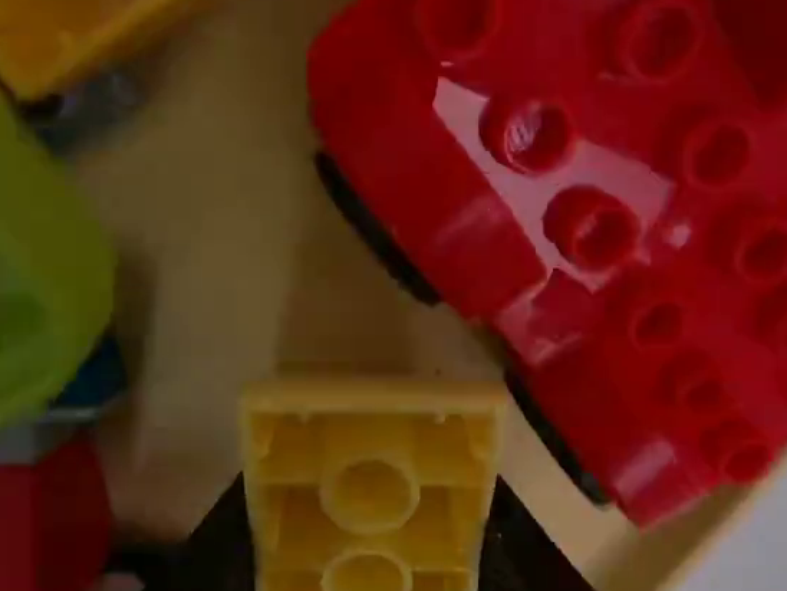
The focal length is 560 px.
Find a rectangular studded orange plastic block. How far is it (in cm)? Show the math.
Position in the image: (369, 472)
Opposite edges: (249, 506), (489, 506)
Apparent span = 489 - 249 = 240 px
Physical span ~ 2.9 cm
Depth = focal length * physical span / apparent span = 560 * 2.9 / 240 = 6.8 cm
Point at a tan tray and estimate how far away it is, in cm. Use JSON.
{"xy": [252, 282], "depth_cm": 9.6}
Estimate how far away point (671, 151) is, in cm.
6.5
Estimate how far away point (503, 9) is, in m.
0.058
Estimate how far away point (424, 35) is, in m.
0.057
